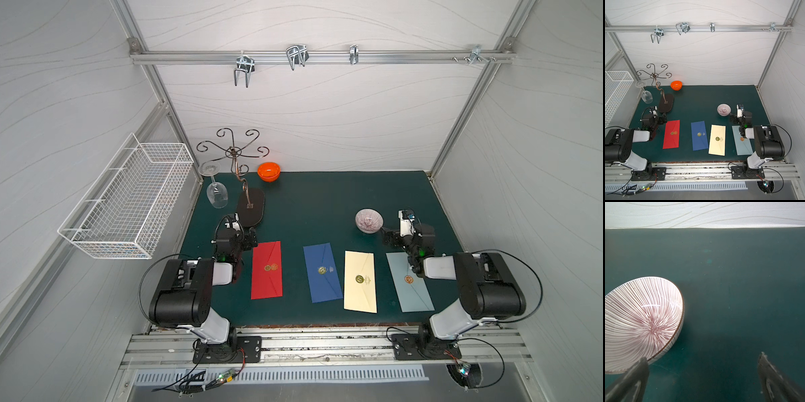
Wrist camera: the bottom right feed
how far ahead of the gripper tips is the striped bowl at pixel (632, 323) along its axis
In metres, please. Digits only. 0.083
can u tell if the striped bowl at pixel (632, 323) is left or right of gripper left
